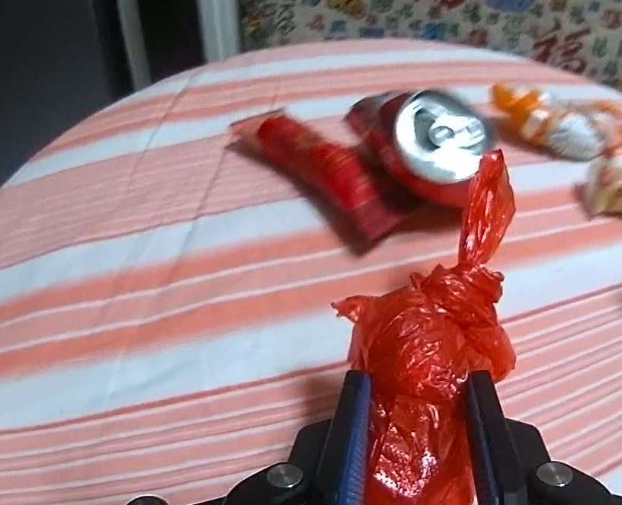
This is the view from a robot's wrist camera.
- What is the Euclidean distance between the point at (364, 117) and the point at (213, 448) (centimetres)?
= 16.8
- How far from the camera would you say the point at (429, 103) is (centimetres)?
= 21.3
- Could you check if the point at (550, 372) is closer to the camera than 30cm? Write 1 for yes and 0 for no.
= 1
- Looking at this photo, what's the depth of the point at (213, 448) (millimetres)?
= 165
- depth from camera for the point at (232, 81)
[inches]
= 14.5
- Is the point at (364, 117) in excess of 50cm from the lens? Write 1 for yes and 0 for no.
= 0
